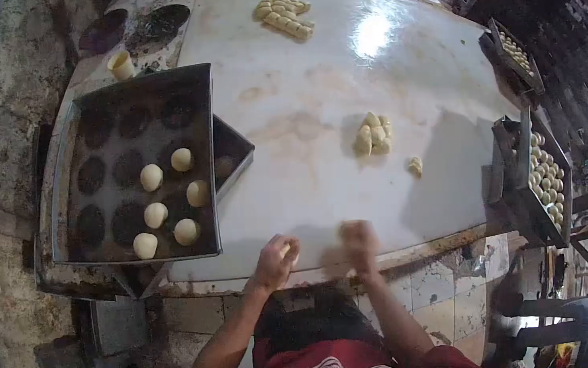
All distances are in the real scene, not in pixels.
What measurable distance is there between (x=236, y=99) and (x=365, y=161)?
0.38 m

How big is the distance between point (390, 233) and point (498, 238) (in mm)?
2005

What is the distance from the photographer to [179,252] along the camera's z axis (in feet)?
1.34

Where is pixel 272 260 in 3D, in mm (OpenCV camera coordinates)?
(-42, 141, 439)

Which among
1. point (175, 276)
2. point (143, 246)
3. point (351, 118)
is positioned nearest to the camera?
point (143, 246)

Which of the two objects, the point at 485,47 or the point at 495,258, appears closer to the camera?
the point at 485,47

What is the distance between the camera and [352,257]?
1.605 feet

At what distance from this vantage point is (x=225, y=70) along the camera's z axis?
63.4cm

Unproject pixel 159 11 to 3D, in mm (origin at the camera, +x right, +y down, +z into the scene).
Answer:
(-535, -650, 657)

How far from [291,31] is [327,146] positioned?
1.395ft

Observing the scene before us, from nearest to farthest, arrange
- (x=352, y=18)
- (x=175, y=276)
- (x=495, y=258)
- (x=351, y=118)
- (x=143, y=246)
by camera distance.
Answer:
(x=143, y=246) → (x=175, y=276) → (x=351, y=118) → (x=352, y=18) → (x=495, y=258)

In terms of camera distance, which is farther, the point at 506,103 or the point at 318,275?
the point at 506,103

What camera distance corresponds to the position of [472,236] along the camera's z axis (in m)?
0.58

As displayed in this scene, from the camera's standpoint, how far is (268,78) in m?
0.64

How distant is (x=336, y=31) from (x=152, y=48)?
0.65m

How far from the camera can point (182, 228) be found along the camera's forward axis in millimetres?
408

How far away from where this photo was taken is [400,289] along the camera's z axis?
1.46 meters

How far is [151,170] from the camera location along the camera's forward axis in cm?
43.1

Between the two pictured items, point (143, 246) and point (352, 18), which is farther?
point (352, 18)

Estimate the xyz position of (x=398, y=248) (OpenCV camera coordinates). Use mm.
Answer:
(257, 162, 552)

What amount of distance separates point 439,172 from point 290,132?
44.4 cm

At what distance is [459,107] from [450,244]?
0.51 meters

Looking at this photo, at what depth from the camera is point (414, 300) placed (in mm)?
1383
